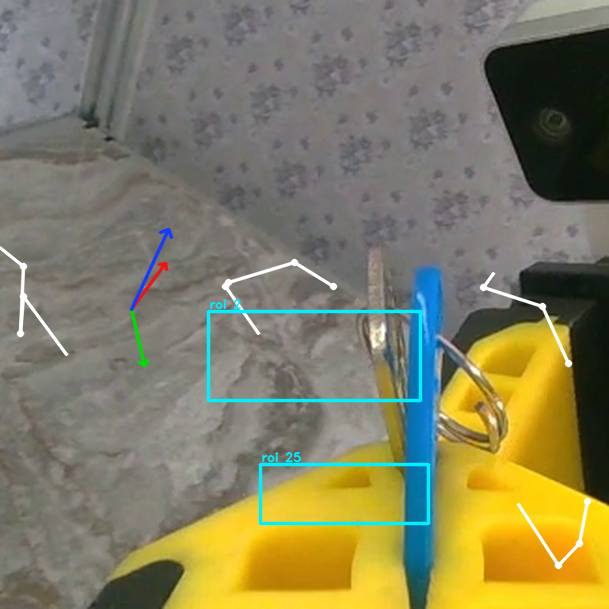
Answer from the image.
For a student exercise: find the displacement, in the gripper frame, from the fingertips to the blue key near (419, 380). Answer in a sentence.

Relative to the gripper's fingertips, the blue key near (419, 380) is positioned 0.0 inches right, 1.1 inches up and 0.5 inches back.

